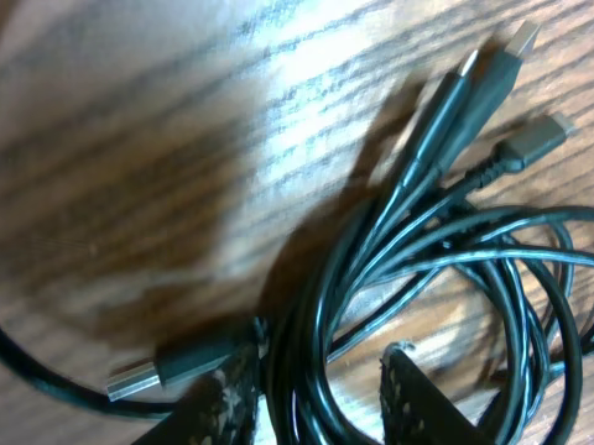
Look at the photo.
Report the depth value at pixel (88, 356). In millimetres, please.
around 116 millimetres

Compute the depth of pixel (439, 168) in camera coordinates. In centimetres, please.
around 11.4 centimetres

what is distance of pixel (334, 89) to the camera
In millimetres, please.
around 110 millimetres

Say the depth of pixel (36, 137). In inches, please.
around 3.9 inches

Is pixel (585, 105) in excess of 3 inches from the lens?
yes

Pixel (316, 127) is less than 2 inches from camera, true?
no

